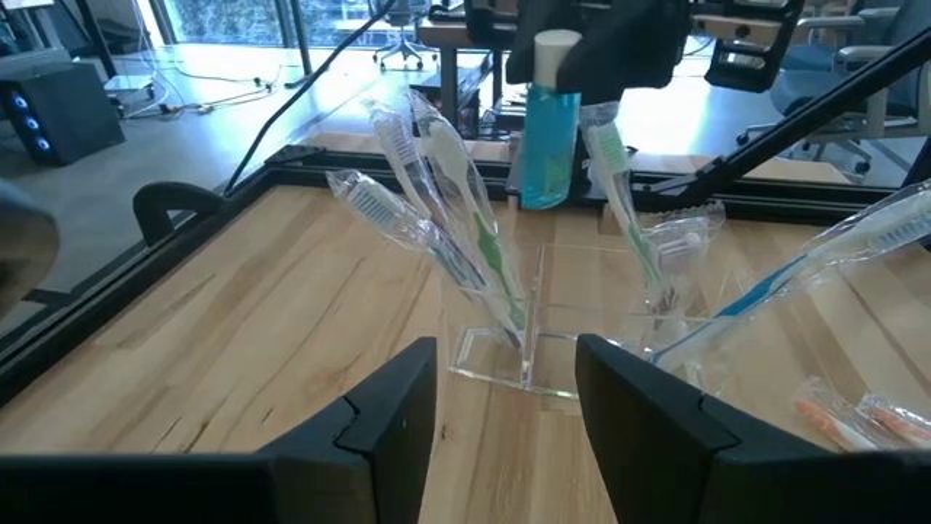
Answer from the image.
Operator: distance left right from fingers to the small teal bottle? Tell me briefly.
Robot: Roughly 1.2 in right for the small teal bottle.
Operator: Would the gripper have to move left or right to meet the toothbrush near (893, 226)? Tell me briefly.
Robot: right
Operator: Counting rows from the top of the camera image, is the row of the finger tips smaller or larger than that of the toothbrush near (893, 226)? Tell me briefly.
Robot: The row number is larger for the finger tips.
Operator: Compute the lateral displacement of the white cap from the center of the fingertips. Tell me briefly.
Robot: For the white cap: 1.1 in right.
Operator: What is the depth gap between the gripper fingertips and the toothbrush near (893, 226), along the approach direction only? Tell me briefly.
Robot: I'd say 4.6 in.
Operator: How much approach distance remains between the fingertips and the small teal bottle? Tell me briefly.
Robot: 5.9 in ahead.
